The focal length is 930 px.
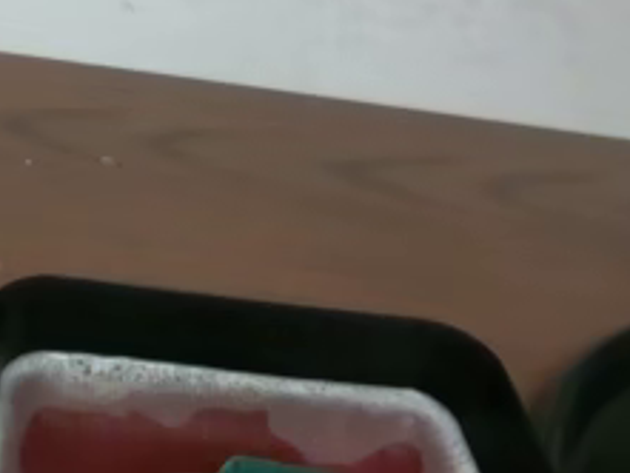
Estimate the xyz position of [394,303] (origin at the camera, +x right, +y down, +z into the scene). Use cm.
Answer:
(3.5, 3.1, 44.6)

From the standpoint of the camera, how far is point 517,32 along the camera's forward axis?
63.6 cm

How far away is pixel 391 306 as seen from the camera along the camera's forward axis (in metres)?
0.44

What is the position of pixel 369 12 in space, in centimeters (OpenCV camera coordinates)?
(3.2, -14.4, 60.7)

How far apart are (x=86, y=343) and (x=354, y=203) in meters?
0.22

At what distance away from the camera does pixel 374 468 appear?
33.6 centimetres

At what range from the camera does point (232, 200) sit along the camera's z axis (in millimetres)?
487

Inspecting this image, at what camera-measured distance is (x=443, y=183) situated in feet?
1.85

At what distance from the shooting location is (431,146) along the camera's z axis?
60.3 centimetres

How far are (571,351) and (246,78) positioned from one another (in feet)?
0.92

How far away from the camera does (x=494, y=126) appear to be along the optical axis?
660 millimetres

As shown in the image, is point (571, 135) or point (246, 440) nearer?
point (246, 440)

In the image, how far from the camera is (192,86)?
59.4 centimetres

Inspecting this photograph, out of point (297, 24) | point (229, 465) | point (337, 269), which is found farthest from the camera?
point (297, 24)

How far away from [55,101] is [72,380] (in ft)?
0.83

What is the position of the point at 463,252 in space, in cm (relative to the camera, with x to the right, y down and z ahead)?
(7.4, 0.8, 50.4)

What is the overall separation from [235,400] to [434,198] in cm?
23.9

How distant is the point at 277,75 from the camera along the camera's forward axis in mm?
619

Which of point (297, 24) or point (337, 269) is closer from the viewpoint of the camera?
point (337, 269)

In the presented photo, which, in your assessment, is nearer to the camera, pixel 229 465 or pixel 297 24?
pixel 229 465

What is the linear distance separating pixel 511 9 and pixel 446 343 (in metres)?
0.33

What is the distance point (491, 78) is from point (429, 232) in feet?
0.60

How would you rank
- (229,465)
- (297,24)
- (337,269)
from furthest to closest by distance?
(297,24) → (337,269) → (229,465)
